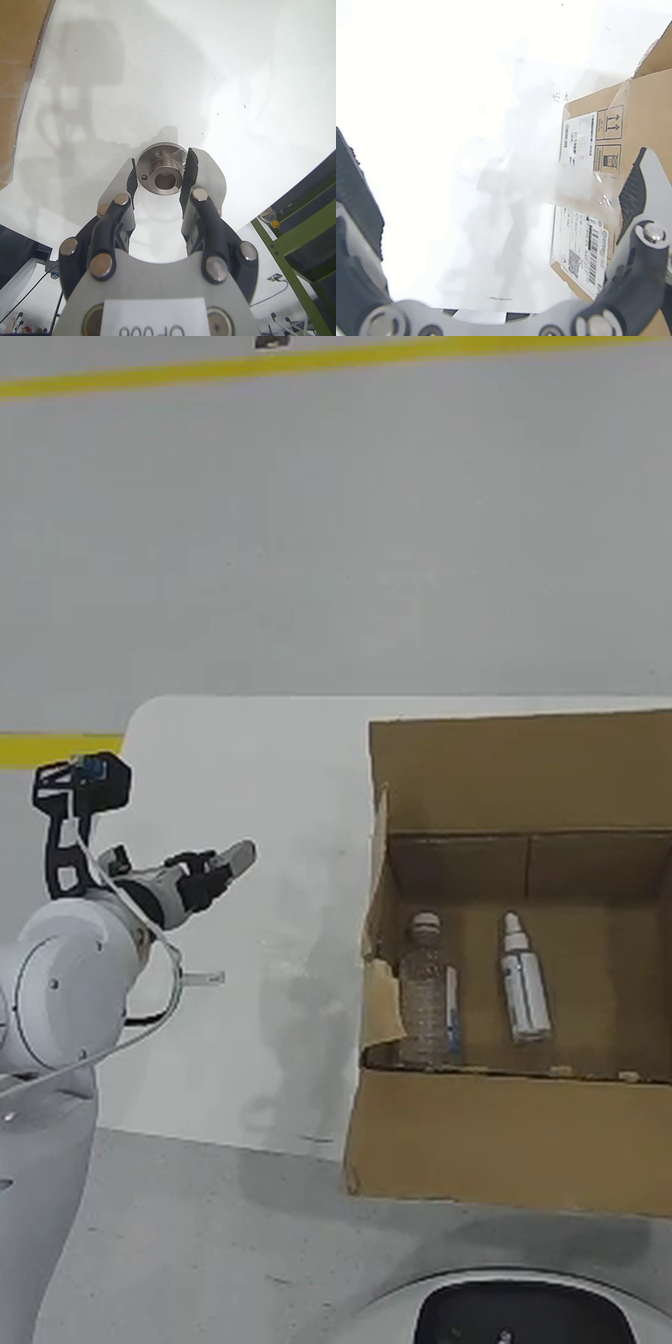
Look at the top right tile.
The estimated depth of the table located at (408, 16) from the camera is 366mm.
Going straight from the table located at (408, 16) to the point at (529, 172) covers 275mm.
Out of the point at (370, 11) and the point at (615, 33), the one further from the camera is the point at (615, 33).
The depth of the point at (369, 129) is 368mm.
Between the point at (439, 11) and the point at (554, 294), the one closer to the camera is the point at (439, 11).
In camera coordinates, the point at (529, 172) has a depth of 418mm.
The distance separating the point at (439, 11) and the point at (615, 33) is roughly 271mm.
The point at (473, 305) appears at a camera distance of 414mm.
